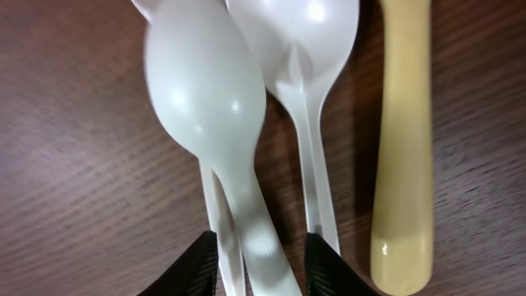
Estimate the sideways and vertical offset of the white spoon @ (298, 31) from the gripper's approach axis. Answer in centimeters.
Right 1.2 cm, then up 6.9 cm.

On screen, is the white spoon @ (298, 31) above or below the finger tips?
Above.

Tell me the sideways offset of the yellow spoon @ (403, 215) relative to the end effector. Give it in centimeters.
Right 5.0 cm.

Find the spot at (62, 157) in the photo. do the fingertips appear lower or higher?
Lower.

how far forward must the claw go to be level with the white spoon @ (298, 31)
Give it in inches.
0.7 in.

